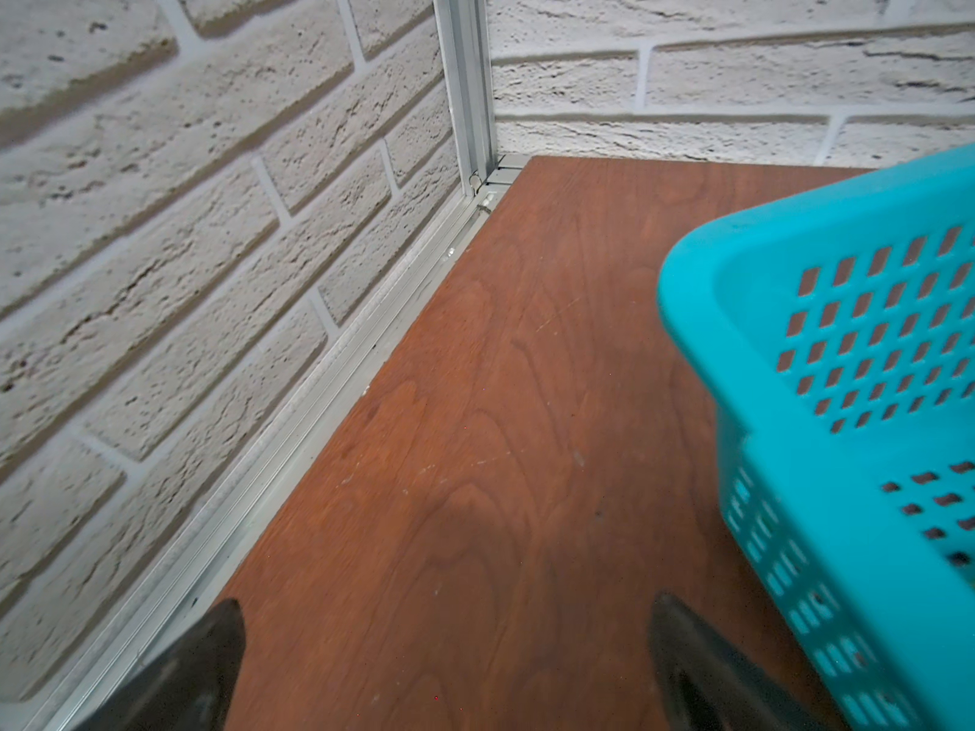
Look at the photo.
[INFO] finger alignment to the teal basket seen at (851,306): 5.3 inches right, 1.8 inches up
[INFO] tool tip to the teal basket seen at (851,306) along axis: 2.8 inches
